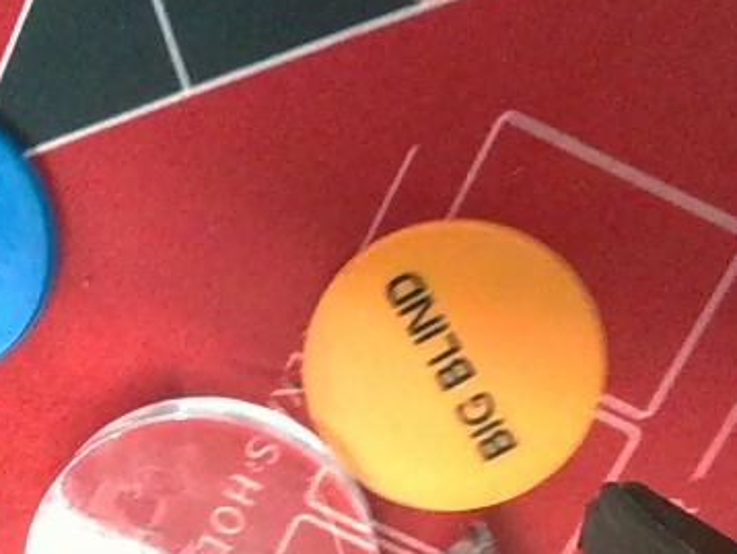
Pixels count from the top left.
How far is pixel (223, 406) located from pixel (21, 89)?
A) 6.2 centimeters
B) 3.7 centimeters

A

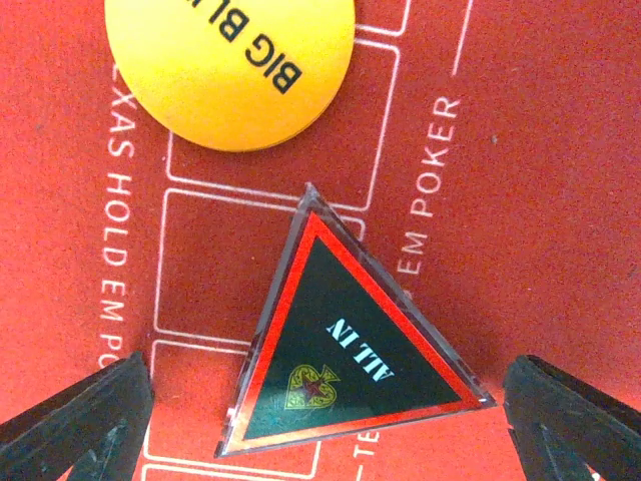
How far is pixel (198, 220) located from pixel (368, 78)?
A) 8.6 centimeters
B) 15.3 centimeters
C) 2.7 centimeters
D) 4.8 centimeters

D

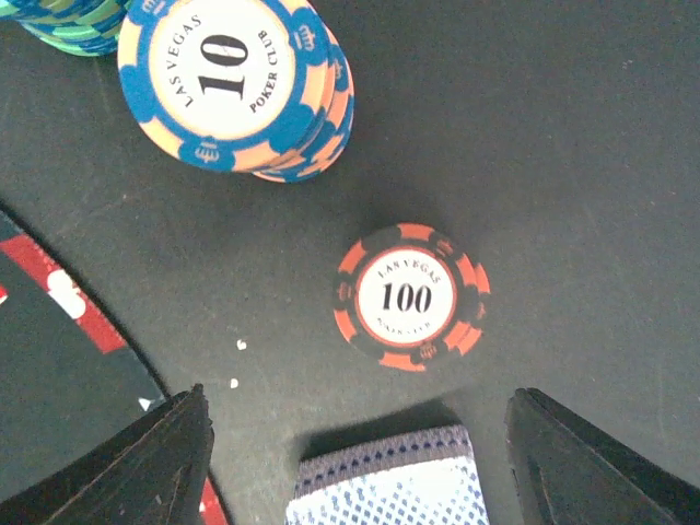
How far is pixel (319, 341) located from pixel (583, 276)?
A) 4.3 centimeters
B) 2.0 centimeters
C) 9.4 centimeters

C

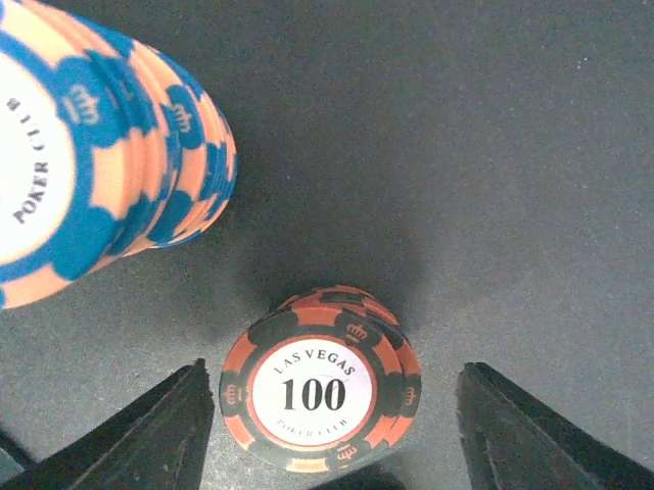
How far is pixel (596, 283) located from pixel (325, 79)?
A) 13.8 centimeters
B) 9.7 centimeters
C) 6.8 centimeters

B

